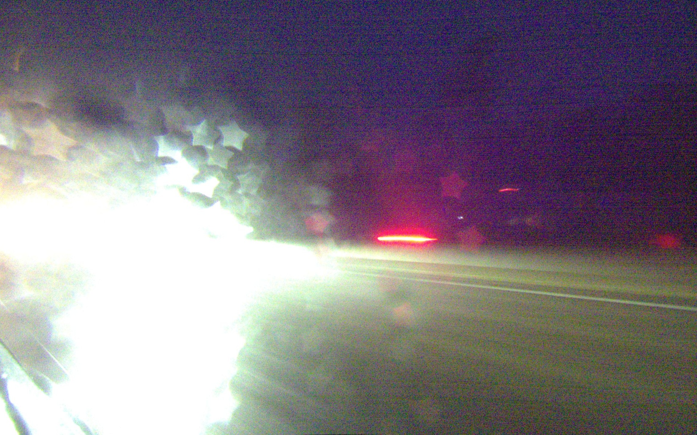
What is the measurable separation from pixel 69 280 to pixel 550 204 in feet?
125

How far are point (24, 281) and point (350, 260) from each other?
935 centimetres

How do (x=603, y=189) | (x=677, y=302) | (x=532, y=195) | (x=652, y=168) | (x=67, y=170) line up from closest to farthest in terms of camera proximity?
(x=67, y=170) < (x=677, y=302) < (x=652, y=168) < (x=603, y=189) < (x=532, y=195)

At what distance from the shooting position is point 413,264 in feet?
36.2

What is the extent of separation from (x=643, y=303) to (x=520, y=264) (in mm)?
2837

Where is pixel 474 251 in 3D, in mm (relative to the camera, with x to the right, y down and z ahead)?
(3593, 946, 9934)

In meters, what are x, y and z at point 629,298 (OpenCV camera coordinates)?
(5.34, 1.49, 6.76)

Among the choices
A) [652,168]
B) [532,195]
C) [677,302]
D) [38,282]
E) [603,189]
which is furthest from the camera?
[532,195]

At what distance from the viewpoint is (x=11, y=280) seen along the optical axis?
9.91 metres

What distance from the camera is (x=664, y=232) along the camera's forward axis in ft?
99.2

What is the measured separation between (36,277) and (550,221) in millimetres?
38504

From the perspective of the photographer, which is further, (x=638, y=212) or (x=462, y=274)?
(x=638, y=212)

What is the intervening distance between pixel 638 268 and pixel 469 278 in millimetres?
3589

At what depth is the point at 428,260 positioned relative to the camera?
1081cm

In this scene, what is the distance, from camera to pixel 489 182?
147ft

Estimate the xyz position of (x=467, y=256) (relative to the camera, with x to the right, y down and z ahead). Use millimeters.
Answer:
(3427, 1096, 10027)

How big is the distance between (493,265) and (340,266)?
17.1ft

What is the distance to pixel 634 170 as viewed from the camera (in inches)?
1197

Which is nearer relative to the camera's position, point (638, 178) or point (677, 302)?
point (677, 302)

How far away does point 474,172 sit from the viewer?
41474 millimetres

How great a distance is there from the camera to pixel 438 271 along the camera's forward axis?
10391mm

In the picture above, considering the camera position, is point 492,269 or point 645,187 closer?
point 492,269

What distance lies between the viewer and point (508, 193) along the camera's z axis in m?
37.9
